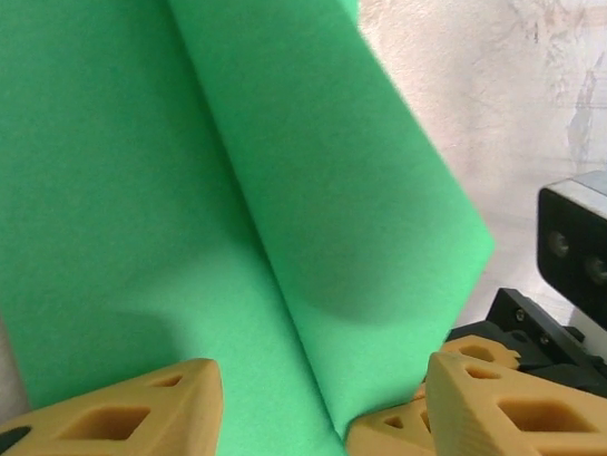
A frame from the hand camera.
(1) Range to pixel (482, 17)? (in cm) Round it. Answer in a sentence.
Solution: Seen from the camera, pixel (482, 17) lies at a depth of 18 centimeters.
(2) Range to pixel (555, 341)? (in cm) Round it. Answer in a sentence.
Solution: Seen from the camera, pixel (555, 341) lies at a depth of 16 centimeters.
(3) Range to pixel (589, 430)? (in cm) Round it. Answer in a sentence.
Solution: Seen from the camera, pixel (589, 430) lies at a depth of 6 centimeters.
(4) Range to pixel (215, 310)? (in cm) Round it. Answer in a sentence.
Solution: Seen from the camera, pixel (215, 310) lies at a depth of 11 centimeters.
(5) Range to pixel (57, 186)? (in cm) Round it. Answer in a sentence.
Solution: Seen from the camera, pixel (57, 186) lies at a depth of 7 centimeters.
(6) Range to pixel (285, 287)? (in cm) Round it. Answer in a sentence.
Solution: Seen from the camera, pixel (285, 287) lies at a depth of 11 centimeters.
